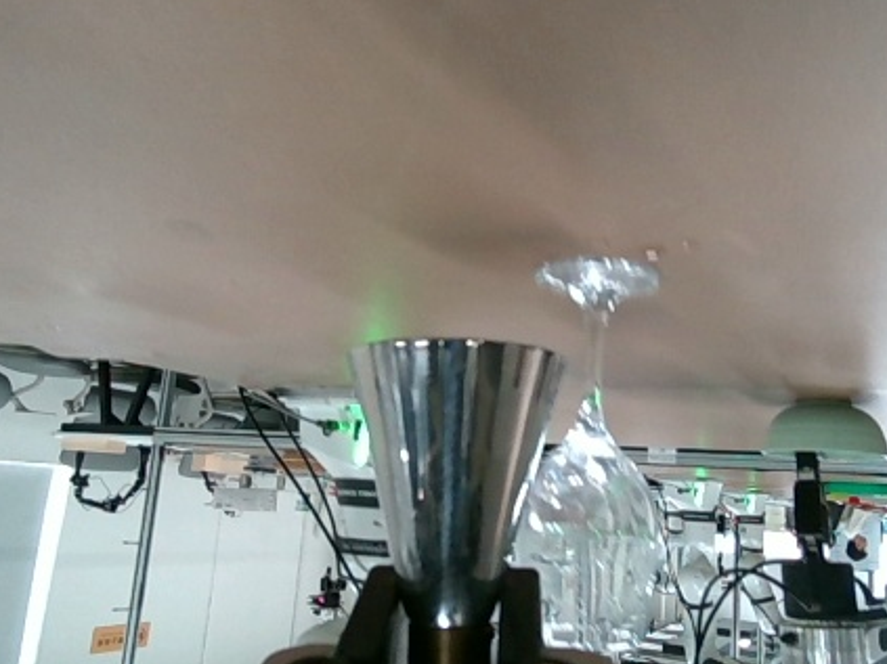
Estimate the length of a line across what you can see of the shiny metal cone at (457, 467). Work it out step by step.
Real size ≈ 4.8 cm
Opposite edges: (457, 340), (457, 627)
Size in the image = 627 - 340 = 287 px
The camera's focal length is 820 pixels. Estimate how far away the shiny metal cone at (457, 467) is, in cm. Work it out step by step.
Depth = focal length * real size / size in the image = 820 * 4.8 / 287 = 13.7 cm
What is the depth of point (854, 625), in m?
0.813
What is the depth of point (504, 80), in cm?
25.1
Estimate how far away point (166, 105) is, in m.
0.283
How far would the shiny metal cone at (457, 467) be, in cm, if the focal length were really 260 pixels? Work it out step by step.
Depth = focal length * real size / size in the image = 260 * 4.8 / 287 = 4.3 cm
